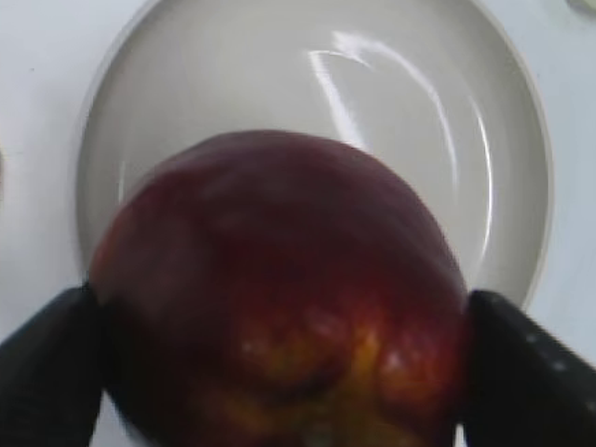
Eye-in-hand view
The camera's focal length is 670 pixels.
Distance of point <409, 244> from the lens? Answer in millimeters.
114 mm.
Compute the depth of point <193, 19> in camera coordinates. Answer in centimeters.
26.6 cm.
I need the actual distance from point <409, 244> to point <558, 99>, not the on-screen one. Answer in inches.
10.1 in.
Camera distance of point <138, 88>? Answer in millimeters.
260 mm.
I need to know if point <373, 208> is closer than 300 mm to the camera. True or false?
True.
